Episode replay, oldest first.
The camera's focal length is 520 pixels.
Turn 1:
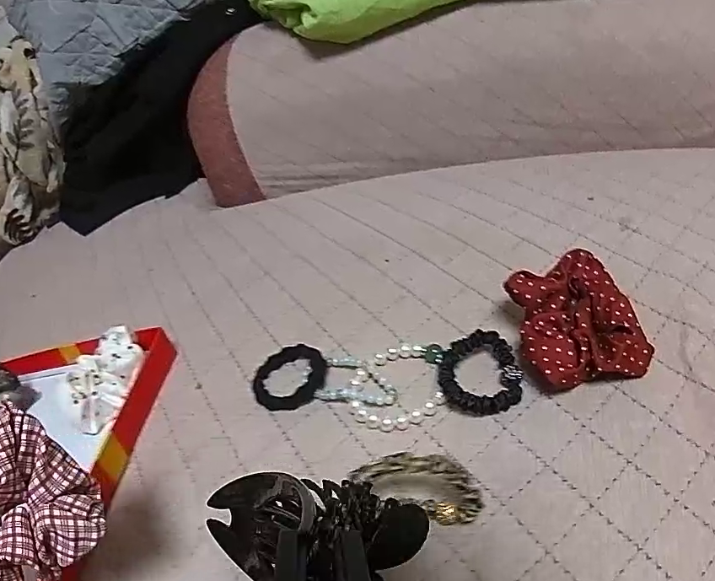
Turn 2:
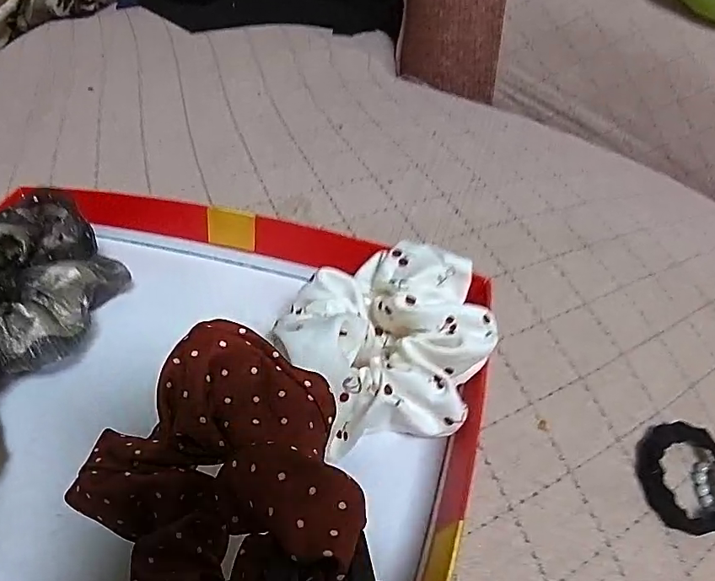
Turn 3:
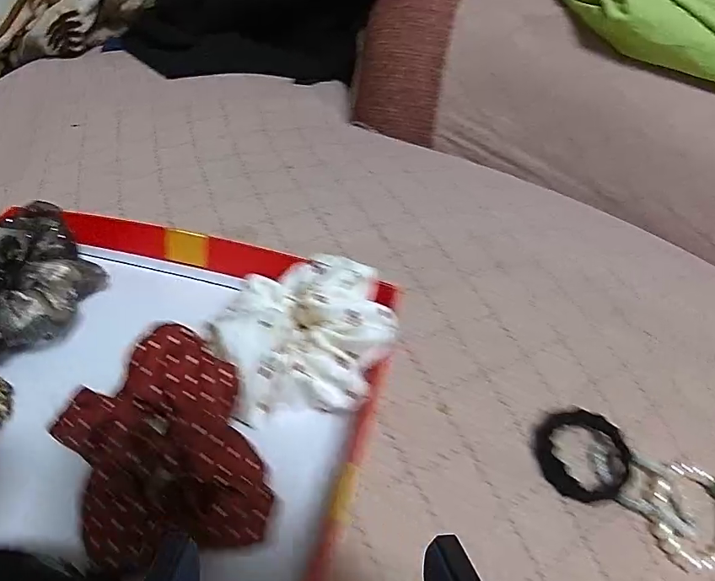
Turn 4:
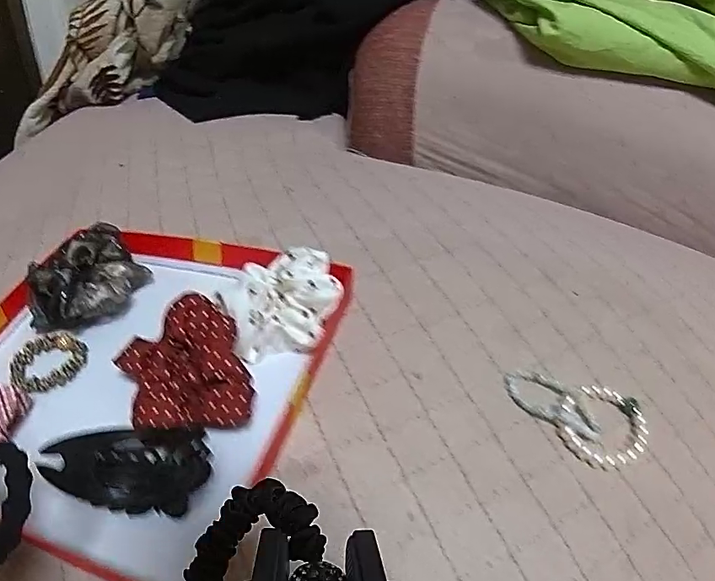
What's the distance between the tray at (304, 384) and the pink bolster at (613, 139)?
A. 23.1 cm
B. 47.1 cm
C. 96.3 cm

B

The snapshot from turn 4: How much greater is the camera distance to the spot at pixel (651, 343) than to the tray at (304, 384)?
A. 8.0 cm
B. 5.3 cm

A

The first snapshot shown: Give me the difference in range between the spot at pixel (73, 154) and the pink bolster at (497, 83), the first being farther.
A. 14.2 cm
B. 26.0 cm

B

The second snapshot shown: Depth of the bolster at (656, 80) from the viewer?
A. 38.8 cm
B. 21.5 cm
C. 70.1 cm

A

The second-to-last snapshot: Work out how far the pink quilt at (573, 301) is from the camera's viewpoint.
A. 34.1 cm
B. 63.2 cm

A

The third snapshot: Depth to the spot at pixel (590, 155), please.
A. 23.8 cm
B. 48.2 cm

B

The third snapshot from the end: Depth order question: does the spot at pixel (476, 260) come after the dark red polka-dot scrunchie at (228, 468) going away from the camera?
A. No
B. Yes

B

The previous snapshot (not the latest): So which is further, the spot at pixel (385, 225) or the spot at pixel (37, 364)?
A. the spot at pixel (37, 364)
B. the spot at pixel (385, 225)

B

